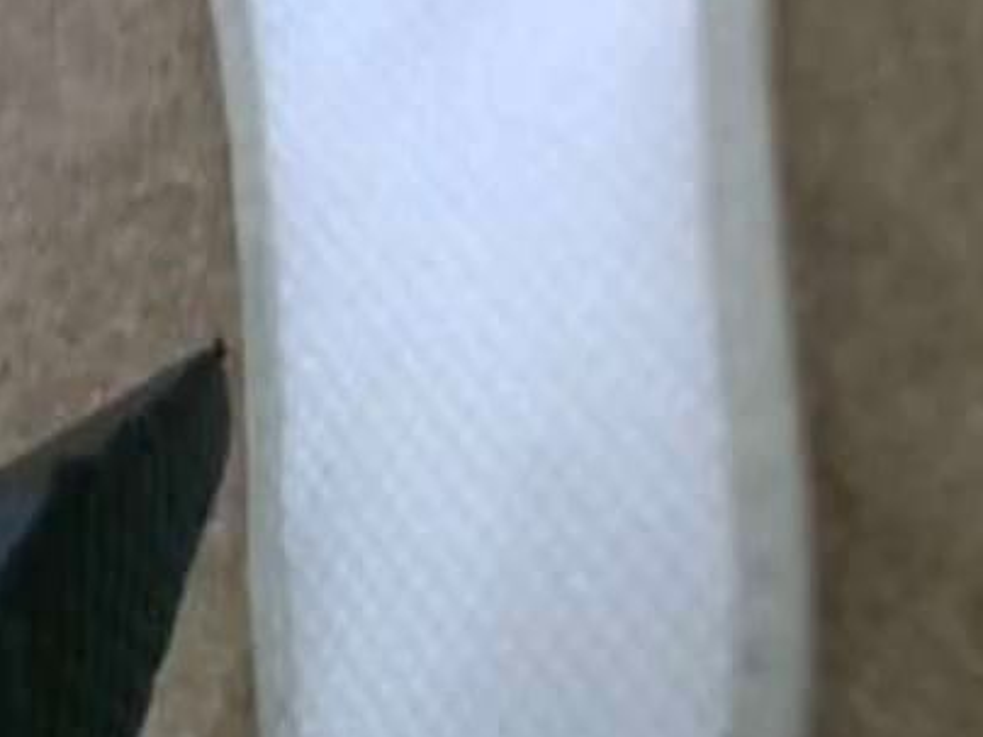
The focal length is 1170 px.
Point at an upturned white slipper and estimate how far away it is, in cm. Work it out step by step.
Position in the image: (495, 254)
Opposite edges: (242, 318), (788, 274)
Size in the image = √((788 − 242)² + (318 − 274)²) = 548 px
True size ≈ 8.2 cm
Distance = focal length × true size / size in the image = 1170 × 8.2 / 548 = 17.5 cm
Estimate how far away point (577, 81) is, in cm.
16.5
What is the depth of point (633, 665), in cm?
14.3
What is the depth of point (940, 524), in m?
0.16
